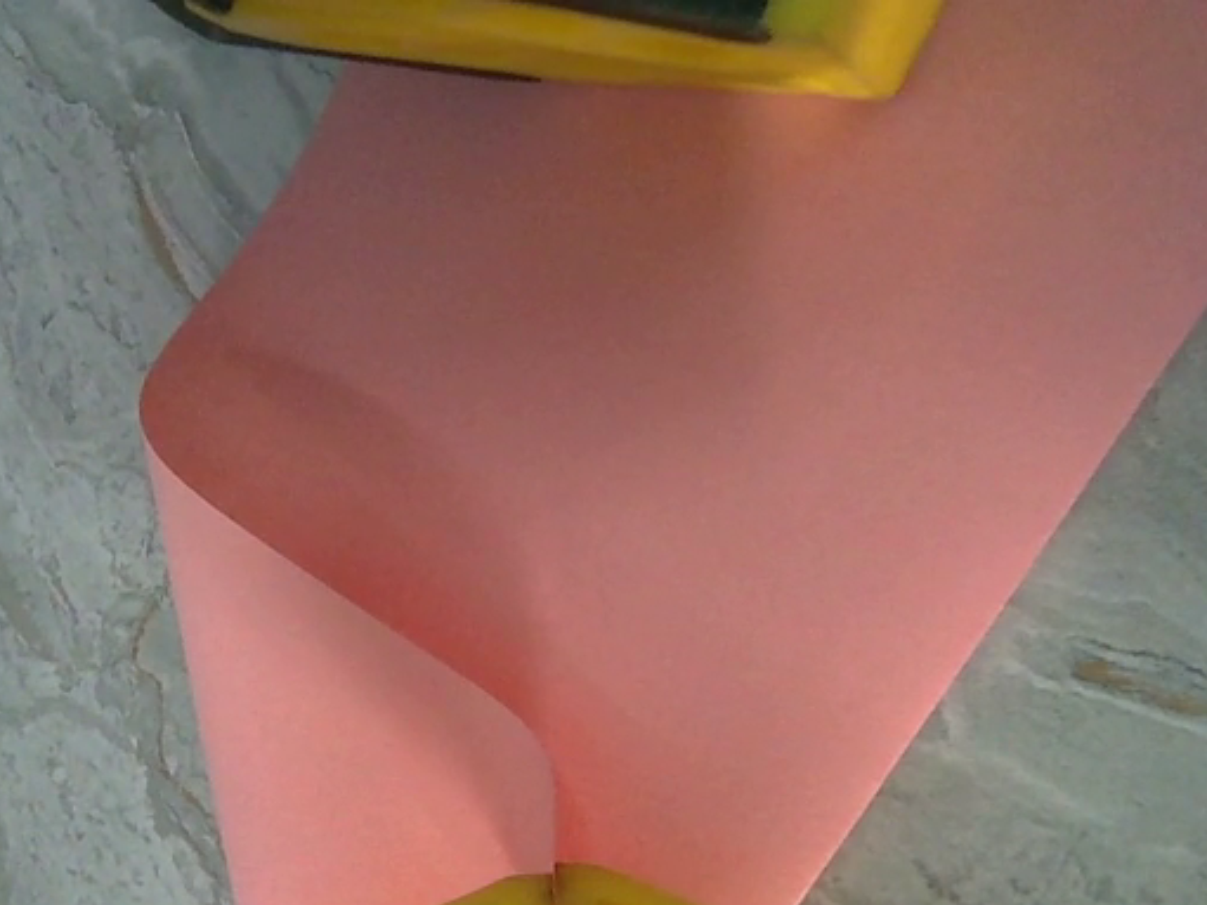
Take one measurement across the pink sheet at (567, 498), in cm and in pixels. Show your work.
True span: about 11.5 cm
Opposite edges: (168, 544), (1114, 437)
Span in the image = sqrt((1114 - 168)^2 + (544 - 437)^2) = 952 px
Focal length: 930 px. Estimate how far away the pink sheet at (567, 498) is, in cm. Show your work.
Distance = focal length * true span / span in the image = 930 * 11.5 / 952 = 11.2 cm
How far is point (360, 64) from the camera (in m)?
0.115
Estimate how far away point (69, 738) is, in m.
0.141
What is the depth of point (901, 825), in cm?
9.3
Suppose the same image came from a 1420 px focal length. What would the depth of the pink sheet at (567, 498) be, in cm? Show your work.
Distance = focal length * true span / span in the image = 1420 * 11.5 / 952 = 17.2 cm
